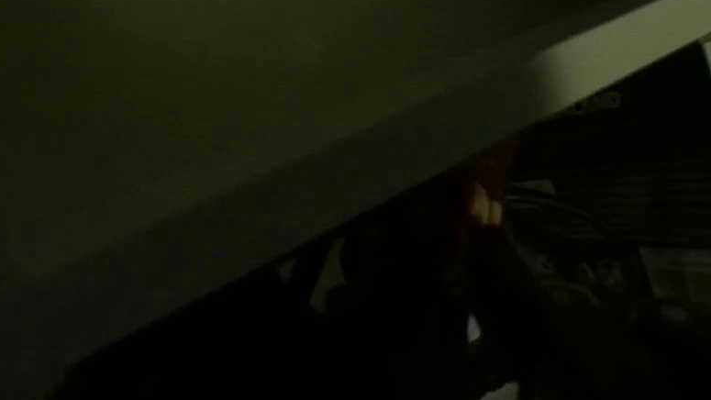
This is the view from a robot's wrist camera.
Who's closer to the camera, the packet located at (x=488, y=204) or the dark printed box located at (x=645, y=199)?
The packet.
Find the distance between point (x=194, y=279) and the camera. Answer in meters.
I'd say 0.095 meters.
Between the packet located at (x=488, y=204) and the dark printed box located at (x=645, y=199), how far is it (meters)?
Best guess: 0.101 meters.
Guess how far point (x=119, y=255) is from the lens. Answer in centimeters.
Roughly 9.0 centimeters.
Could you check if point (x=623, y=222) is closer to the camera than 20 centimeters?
Nope.
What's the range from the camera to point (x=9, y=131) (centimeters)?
Point (x=9, y=131) sits about 44.1 centimeters away.
